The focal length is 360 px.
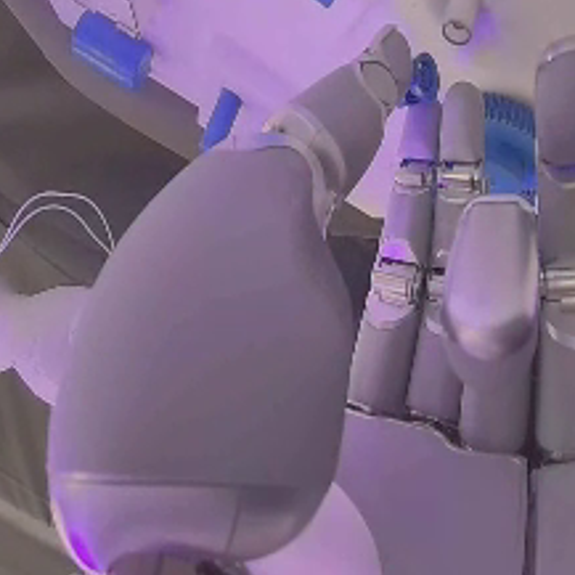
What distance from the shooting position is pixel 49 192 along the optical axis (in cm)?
93.2

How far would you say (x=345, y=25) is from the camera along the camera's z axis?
0.387 ft

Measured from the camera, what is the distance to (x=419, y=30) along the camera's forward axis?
0.359 ft

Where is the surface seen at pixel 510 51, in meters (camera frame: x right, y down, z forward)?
(0.075, -0.062, 0.095)

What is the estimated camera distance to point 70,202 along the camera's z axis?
3.167 feet

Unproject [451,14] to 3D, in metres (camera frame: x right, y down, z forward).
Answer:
(0.045, -0.060, 0.081)

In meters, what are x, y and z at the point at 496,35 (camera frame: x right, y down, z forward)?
(0.068, -0.065, 0.092)

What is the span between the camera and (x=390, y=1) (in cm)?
10.4

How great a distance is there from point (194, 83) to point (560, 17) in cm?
25.4

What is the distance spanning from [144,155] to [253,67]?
3.117 feet

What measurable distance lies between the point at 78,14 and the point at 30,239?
36.20 inches

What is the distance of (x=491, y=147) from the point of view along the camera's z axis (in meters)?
0.134

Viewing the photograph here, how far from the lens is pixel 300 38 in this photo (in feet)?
0.482

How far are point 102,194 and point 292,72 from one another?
1.003 m

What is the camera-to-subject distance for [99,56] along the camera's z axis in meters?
0.228

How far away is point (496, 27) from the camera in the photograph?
89mm

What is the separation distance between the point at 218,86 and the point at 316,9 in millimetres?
128
